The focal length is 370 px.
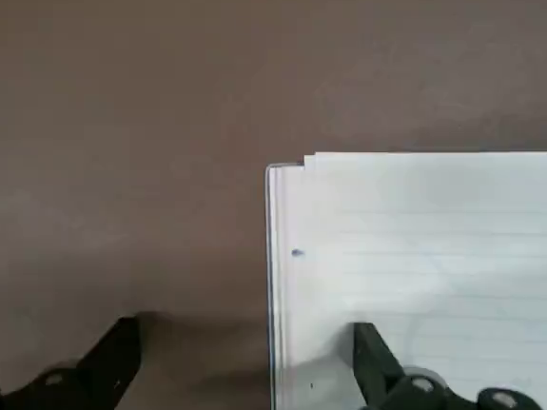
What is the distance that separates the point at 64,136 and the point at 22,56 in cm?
3.8

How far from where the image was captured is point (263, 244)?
14.8 cm

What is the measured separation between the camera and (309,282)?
0.144 meters

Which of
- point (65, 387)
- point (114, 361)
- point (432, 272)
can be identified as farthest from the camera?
point (432, 272)

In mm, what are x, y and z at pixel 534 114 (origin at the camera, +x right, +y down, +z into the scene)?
(104, -36, 147)

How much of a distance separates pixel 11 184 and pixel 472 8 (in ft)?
0.658

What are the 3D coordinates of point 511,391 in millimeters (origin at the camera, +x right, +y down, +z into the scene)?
(59, 46, 91)

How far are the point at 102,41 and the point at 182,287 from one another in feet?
0.348

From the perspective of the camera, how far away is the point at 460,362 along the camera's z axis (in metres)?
0.143

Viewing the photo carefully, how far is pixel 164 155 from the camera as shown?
149 mm

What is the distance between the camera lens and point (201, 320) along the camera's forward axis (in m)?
0.148

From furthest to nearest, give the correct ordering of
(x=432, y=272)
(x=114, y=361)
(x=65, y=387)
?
1. (x=432, y=272)
2. (x=114, y=361)
3. (x=65, y=387)

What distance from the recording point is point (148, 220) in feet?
0.488

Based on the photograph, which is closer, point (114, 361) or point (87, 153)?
point (114, 361)

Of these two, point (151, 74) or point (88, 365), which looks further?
point (151, 74)

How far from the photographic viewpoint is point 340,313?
14.4 centimetres

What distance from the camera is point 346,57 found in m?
0.149

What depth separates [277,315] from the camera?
145mm

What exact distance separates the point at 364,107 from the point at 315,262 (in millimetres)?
64

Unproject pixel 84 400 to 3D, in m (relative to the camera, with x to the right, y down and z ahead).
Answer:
(-0.043, 0.044, 0.082)

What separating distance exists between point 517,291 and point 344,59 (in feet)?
0.371

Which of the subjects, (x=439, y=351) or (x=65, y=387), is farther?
(x=439, y=351)
